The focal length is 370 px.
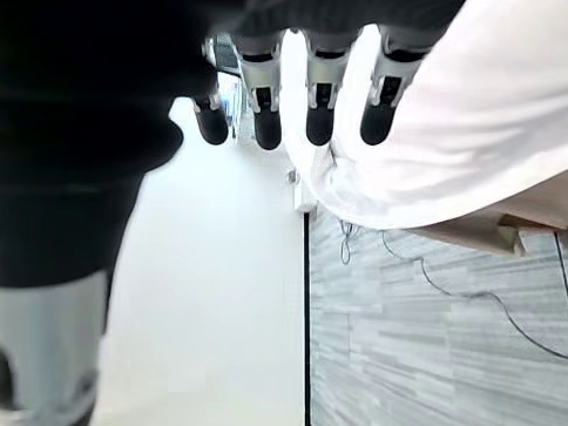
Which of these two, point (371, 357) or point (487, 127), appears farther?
point (371, 357)

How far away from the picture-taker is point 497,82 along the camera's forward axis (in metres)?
0.287

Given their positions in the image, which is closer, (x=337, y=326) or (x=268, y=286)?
(x=337, y=326)

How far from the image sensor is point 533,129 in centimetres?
31.4

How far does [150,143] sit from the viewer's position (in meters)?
0.067

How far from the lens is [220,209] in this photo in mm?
2450

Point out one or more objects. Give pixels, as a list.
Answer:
- duvet (540, 46)

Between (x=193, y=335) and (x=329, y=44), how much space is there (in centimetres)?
244.4

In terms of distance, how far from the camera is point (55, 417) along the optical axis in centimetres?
8.4

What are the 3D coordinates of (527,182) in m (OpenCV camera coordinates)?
(0.223, -0.028, 0.358)

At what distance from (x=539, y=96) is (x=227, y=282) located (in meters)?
2.288

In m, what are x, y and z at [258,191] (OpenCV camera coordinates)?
(-0.171, -0.146, 2.528)

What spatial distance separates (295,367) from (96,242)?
2.650 m

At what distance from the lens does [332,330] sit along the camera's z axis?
7.131 ft

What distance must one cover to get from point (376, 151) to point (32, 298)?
412 mm

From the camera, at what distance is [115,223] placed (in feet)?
0.241

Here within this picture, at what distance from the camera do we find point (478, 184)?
38.5 centimetres

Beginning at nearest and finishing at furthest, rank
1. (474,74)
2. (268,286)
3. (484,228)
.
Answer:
(474,74) < (484,228) < (268,286)
